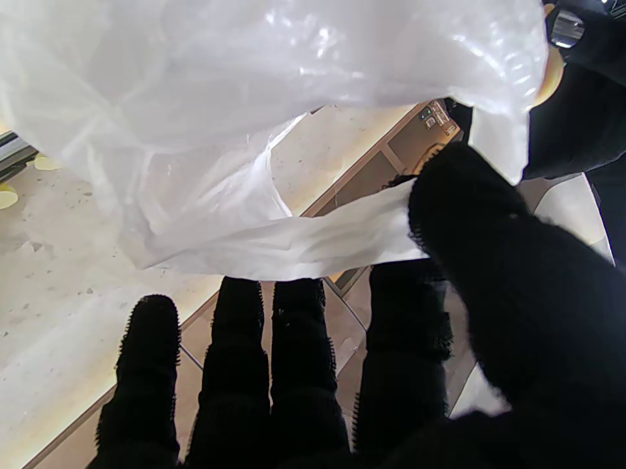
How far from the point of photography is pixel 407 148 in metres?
0.85

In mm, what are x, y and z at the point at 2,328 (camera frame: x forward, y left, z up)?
(426, 371, -113)

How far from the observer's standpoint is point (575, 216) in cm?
118.0

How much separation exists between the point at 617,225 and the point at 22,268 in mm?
3560

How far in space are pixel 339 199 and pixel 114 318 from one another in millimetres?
416

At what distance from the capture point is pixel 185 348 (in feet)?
1.61

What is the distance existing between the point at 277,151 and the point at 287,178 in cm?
5.2

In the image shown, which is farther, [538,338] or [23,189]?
[23,189]

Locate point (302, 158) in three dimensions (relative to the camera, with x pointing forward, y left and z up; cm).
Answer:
(65.9, 1.9, 14.0)

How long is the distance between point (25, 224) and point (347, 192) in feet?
1.65

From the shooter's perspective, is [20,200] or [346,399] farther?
[346,399]

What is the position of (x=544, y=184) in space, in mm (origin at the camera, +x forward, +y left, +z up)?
(1127, -743, 162)

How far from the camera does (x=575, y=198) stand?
3.884 ft

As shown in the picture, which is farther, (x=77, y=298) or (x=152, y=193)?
(x=77, y=298)

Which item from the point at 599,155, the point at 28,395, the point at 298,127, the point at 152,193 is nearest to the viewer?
the point at 152,193

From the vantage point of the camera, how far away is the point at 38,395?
0.43 m

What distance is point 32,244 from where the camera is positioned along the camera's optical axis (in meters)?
0.45

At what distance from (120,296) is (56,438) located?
0.585 feet

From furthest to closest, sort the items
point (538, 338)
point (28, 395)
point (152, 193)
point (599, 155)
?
point (28, 395), point (599, 155), point (152, 193), point (538, 338)

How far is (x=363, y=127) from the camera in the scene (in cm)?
77.3

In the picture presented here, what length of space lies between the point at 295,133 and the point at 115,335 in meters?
0.44

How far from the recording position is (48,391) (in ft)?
1.42

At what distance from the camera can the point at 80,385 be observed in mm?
445
